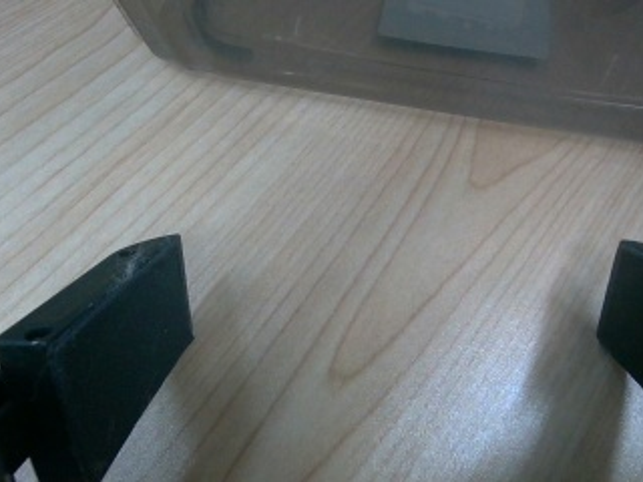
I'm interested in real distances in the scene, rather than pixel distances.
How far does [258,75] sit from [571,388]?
4.56 inches

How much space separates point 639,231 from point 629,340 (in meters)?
0.040

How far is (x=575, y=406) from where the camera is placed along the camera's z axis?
87 mm

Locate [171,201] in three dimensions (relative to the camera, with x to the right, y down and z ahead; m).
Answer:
(-0.038, -0.010, 0.114)

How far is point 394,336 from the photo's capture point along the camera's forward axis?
0.095 m

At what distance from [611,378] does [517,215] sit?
42 millimetres

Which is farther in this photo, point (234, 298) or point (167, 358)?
point (234, 298)

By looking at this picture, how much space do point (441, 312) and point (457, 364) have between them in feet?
0.039

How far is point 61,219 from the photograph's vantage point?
0.113m

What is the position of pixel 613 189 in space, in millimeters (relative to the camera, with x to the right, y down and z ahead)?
(76, -13, 108)

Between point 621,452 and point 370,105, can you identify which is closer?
point 621,452

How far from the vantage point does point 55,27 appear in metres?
0.144

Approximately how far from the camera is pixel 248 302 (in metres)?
0.101

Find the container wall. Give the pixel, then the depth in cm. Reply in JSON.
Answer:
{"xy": [451, 61], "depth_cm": 13.0}

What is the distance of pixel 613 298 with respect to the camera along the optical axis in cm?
7.9

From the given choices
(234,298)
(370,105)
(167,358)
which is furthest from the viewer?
(370,105)

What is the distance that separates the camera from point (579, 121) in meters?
0.118

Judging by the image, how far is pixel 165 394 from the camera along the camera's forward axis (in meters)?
0.093
